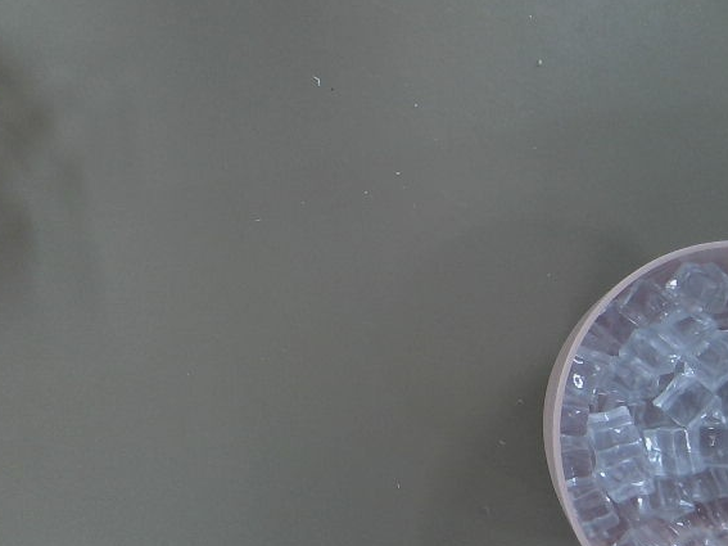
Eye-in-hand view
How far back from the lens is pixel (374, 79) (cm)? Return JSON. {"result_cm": 40.9}
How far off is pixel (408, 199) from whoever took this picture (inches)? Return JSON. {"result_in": 15.7}
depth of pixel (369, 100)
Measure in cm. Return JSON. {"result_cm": 40.7}
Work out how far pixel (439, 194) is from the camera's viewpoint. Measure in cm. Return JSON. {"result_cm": 40.0}
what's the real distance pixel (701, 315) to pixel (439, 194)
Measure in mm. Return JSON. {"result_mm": 169}
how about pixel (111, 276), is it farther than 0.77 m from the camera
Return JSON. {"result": false}
